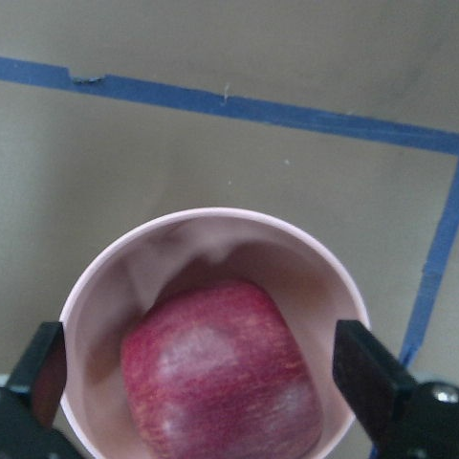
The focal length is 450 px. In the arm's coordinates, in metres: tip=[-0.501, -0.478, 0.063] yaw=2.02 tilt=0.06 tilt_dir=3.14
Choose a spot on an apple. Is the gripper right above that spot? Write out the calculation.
Apple: at (218, 382)
Going straight down, the gripper lands at: (197, 336)
Offset right in the picture ≈ 0.006 m
Offset up in the picture ≈ -0.014 m
Picture right, in the arm's axes = (cos(yaw), sin(yaw)) = (cos(2.02), sin(2.02)) = (-0.434, 0.901)
Picture up, in the arm's axes = (-sin(yaw), cos(yaw)) = (-0.901, -0.434)
Move = offset right * picture right + offset up * picture up = 0.006 * (-0.434, 0.901) + (-0.014) * (-0.901, -0.434) = (0.010, 0.011) m
Goal = tip + move = (-0.501, -0.478) + (0.010, 0.011) = (-0.491, -0.467) m
Length of the move = sqrt(0.010^2 + 0.011^2) = 0.015 m
Lined up (within 0.02 m)? 0.015 < 0.02, so yes
